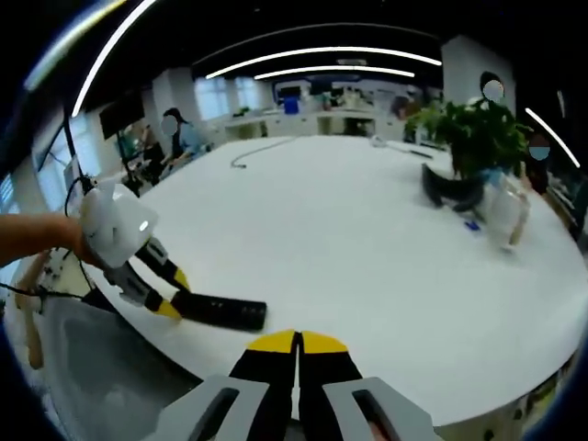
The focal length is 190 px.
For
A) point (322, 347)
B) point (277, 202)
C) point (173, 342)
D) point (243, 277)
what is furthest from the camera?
point (277, 202)

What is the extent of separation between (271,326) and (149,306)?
0.531ft

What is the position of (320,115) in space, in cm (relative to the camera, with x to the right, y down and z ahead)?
(31.2, -157.6, 217.6)

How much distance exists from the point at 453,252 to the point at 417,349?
201 millimetres

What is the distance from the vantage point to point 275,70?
11.657 feet

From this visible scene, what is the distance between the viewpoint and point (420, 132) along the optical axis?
71.02 inches

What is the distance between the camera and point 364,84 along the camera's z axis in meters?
3.033

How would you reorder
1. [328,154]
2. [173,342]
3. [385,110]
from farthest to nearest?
[385,110]
[328,154]
[173,342]

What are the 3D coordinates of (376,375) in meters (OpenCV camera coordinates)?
(0.085, 0.148, 0.155)

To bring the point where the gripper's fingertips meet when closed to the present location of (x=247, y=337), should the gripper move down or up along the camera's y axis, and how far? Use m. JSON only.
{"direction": "down", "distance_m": 0.068}

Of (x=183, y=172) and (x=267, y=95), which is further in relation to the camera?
(x=267, y=95)

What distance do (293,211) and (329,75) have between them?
456.3 centimetres

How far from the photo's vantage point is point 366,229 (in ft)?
1.116

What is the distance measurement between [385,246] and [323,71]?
15.516 ft

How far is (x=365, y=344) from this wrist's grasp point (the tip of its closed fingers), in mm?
112

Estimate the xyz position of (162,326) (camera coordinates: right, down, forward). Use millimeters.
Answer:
(-200, 136, 217)

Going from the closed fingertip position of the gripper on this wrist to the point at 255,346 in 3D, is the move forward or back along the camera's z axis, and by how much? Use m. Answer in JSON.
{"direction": "back", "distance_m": 0.047}

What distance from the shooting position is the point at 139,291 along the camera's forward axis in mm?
170

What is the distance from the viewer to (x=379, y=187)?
1.500 feet

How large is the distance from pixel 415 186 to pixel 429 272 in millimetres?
314

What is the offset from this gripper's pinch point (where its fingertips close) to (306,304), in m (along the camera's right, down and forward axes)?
(0.002, 0.033, 0.112)

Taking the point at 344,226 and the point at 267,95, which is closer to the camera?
the point at 344,226

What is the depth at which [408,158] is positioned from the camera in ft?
2.091

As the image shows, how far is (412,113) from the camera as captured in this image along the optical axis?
1867 millimetres

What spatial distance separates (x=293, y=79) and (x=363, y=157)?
4567mm

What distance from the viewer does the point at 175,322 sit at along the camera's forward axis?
0.224 meters
